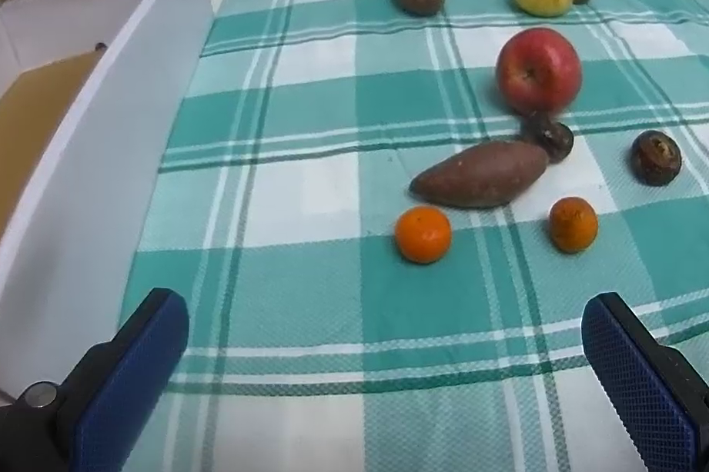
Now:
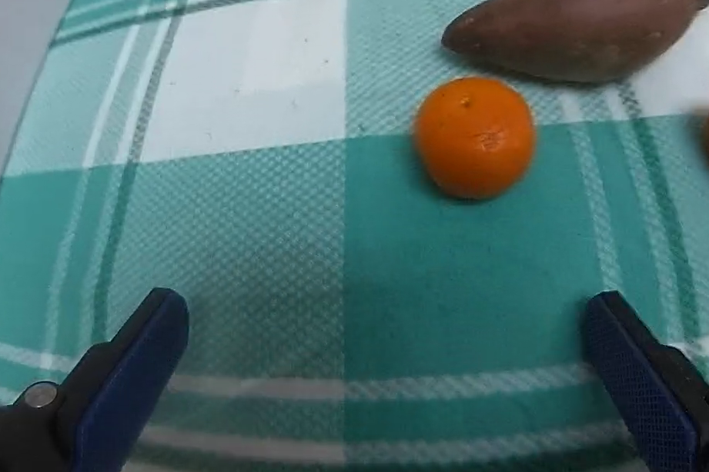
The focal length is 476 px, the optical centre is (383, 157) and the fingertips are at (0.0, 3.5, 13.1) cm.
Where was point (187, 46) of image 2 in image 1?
[263, 184]
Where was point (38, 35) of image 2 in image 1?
[150, 165]
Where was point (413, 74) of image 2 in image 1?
[394, 205]
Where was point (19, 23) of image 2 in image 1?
[140, 158]
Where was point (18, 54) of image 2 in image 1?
[140, 177]
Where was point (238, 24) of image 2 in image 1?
[294, 173]
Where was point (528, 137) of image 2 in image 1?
[449, 234]
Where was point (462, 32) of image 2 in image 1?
[419, 184]
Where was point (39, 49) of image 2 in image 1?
[152, 174]
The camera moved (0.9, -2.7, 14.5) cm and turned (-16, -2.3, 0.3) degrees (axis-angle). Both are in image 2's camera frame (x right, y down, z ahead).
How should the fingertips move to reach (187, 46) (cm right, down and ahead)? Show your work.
In image 1: (263, 184)
Lens distortion: too large to triangulate
Depth by eye ~ 18.0 cm
Right of the camera ~ -8.0 cm
Down from the camera ~ -4.6 cm
From the fingertips = (right, down, depth) - fingertips = (-8.0, -4.6, 18.0) - (0.0, 3.5, 13.1) = (-8.0, -8.1, 4.9) cm
Would the fingertips close on that exact spot? no
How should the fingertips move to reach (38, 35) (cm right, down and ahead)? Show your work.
In image 1: (150, 165)
Lens distortion: too large to triangulate
Depth by eye ~ 18.9 cm
Right of the camera ~ -17.5 cm
Down from the camera ~ -6.2 cm
From the fingertips = (right, down, depth) - fingertips = (-17.5, -6.2, 18.9) - (0.0, 3.5, 13.1) = (-17.5, -9.7, 5.8) cm
Would the fingertips close on that exact spot? no
